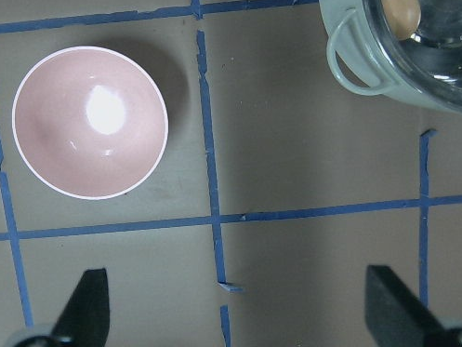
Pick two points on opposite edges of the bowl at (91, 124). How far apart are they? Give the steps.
Actual size ≈ 14.7 cm
Edge pixels: (90, 46), (90, 199)
Size in the image = 199 - 46 = 153 px
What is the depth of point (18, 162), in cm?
49.2
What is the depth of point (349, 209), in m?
0.496
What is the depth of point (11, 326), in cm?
53.3
